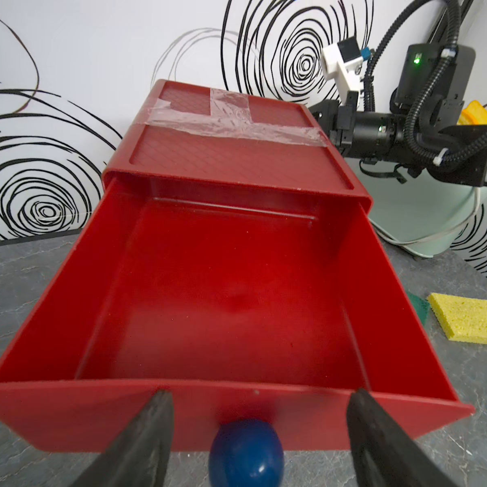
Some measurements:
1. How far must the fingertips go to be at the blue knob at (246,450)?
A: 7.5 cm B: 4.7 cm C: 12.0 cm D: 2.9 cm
D: 2.9 cm
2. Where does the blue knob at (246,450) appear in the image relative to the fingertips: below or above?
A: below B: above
A: below
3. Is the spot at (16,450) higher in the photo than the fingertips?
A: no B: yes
A: no
